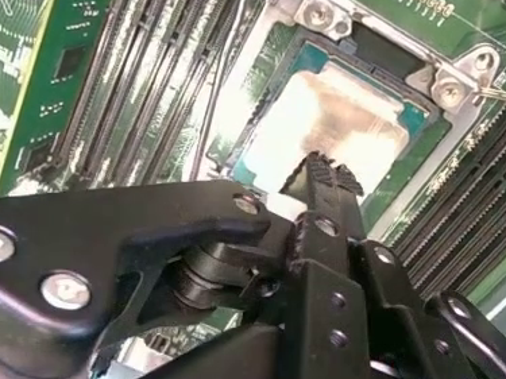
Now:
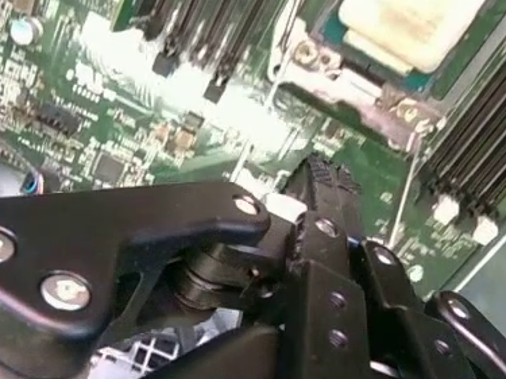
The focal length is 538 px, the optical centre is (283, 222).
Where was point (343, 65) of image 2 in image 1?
hidden
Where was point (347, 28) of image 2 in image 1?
[255, 175]
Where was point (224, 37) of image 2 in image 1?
[132, 172]
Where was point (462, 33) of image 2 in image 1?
[383, 174]
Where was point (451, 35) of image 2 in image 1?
[367, 182]
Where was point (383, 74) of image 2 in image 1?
hidden
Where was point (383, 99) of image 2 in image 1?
hidden
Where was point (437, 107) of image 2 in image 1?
hidden
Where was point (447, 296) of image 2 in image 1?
on the gripper
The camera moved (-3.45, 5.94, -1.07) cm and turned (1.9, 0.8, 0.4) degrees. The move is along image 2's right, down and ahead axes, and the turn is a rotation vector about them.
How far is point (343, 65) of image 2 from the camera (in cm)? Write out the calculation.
In image 1: hidden, so can't triangulate
Depth by eye ≈ 20.1 cm
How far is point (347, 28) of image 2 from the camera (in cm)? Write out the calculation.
In image 1: (255, 175)
Lens distortion: small
With the camera's turn undone = (255, 175) rotated by (-1.9, -0.8, -0.4) degrees = (247, 193)
Parallax in y = 193 − 28 = 165 px
Pixels from centre = 193 − 222 = -29 px
Depth = (focal length × move down − pixels from centre × move ahead) / parallax = (538 × 5.94 − (-29) × (-1.07)) / 165 = (3195.72 − 31.03) / 165 = 3164.69 / 165 = 19.2 cm
